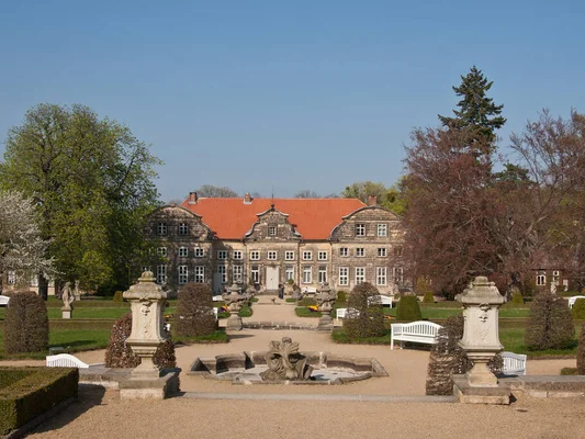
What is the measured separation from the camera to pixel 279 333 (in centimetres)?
2539

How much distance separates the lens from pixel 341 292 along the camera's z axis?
3950 centimetres

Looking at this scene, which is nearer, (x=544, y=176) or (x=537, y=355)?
(x=537, y=355)

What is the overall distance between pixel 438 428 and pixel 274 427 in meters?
1.94

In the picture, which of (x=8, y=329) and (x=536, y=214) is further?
(x=536, y=214)

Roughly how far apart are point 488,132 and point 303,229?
1466cm

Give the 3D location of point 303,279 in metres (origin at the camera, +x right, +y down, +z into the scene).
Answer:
(0.79, 4.28, 52.72)

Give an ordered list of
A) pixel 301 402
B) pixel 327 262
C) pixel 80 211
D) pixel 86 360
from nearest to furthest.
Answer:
pixel 301 402
pixel 86 360
pixel 80 211
pixel 327 262

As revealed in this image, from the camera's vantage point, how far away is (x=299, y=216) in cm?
5497

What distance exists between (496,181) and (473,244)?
165 inches

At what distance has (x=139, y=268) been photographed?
1782 inches

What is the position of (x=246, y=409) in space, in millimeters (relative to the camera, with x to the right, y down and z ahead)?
(-600, 2479, 9586)

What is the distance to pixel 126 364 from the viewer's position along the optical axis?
12.8 m

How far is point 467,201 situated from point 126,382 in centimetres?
3081

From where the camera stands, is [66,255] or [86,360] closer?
[86,360]

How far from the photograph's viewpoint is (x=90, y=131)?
40.2 m

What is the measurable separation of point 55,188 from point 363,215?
22.1 m

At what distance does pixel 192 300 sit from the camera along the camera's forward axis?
22299 millimetres

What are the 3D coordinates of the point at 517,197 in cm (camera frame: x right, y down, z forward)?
(1188, -119, 3887)

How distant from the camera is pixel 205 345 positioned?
2150cm

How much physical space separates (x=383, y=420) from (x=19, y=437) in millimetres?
4269

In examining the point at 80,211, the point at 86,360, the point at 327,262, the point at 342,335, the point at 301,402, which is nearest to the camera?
the point at 301,402

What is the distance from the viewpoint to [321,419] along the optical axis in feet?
29.9
